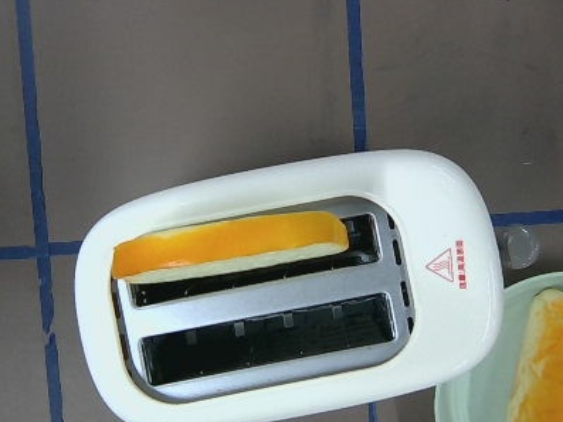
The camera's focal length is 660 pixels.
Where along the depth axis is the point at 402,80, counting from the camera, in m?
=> About 0.487m.
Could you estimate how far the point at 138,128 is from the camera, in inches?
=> About 19.6in.
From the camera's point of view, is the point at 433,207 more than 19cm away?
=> Yes.
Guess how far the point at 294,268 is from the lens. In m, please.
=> About 0.347m.
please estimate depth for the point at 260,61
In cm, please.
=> About 49.0cm.
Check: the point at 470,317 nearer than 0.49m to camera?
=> Yes.
